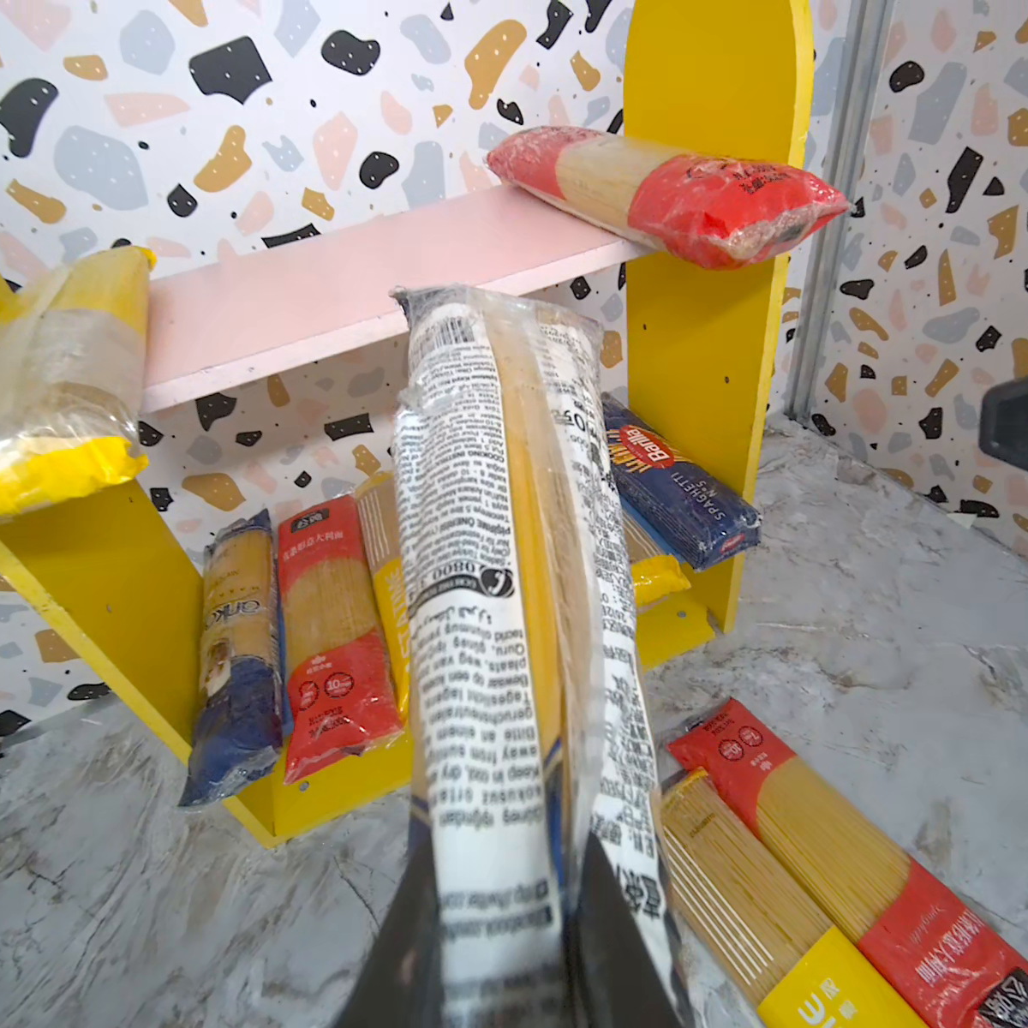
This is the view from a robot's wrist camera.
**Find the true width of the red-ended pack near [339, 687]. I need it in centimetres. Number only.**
7.8

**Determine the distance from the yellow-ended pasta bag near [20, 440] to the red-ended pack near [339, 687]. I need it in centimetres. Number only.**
25.6

